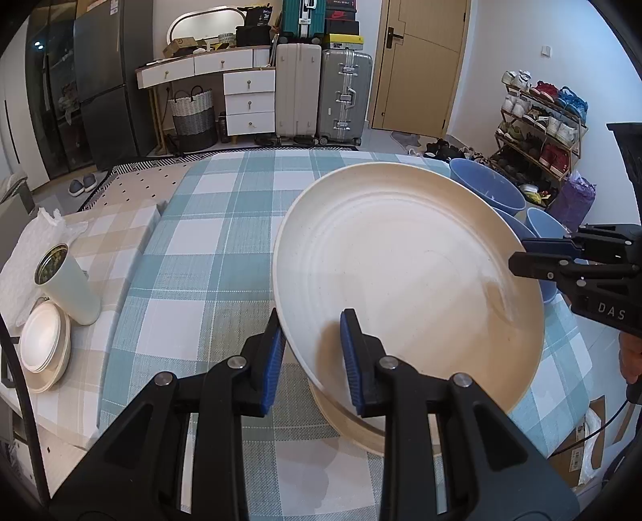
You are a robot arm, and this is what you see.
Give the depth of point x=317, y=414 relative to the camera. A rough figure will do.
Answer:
About 23 centimeters.
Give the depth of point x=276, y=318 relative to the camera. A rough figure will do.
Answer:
About 12 centimeters.
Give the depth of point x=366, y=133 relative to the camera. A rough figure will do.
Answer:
About 251 centimeters.
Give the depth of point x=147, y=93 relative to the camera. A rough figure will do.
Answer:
About 160 centimeters.
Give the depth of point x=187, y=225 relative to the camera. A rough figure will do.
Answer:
About 43 centimeters.
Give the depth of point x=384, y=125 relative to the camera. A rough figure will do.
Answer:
About 263 centimeters.
